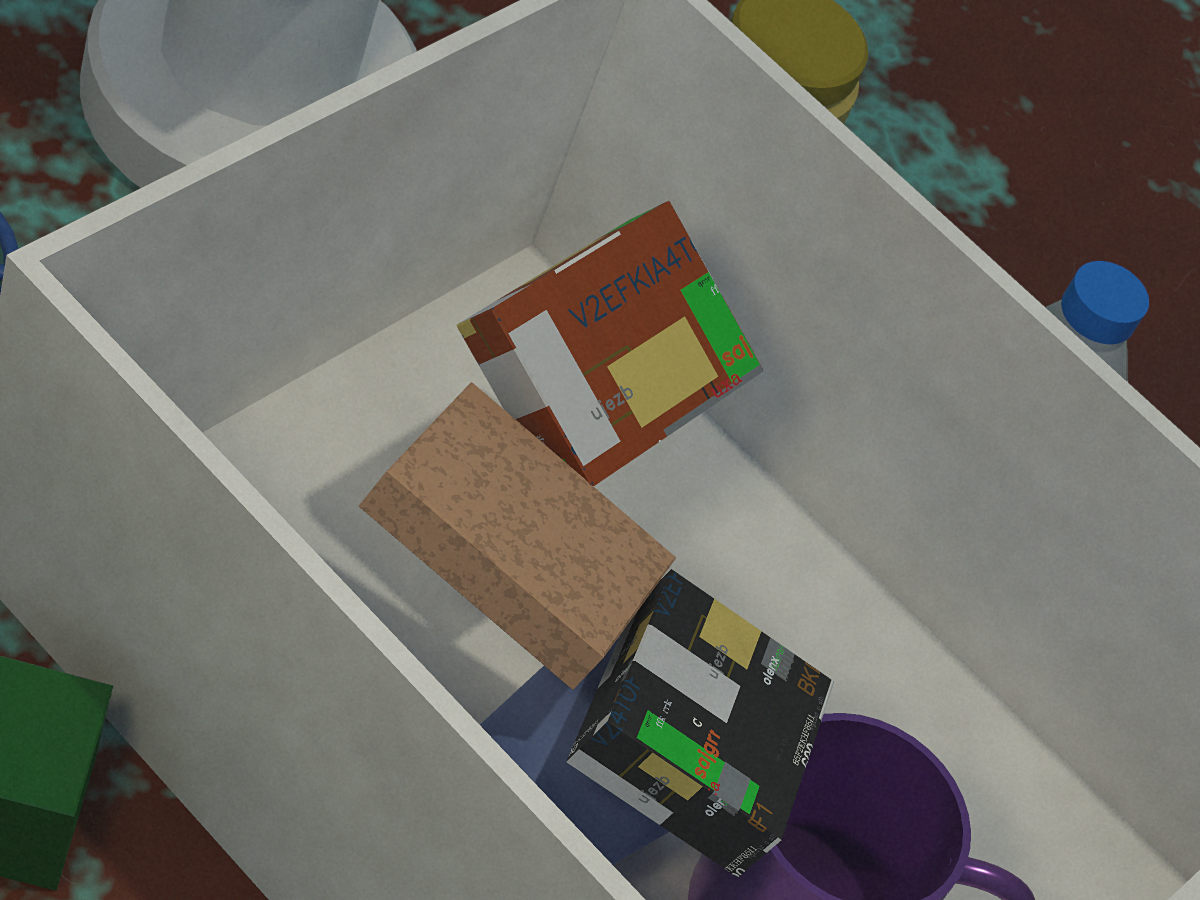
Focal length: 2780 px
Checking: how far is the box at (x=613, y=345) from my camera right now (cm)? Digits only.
97.8
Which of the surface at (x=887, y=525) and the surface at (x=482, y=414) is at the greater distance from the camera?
surface at (x=887, y=525)
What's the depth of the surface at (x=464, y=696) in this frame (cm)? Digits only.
103.7
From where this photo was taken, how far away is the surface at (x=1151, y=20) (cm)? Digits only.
139.2
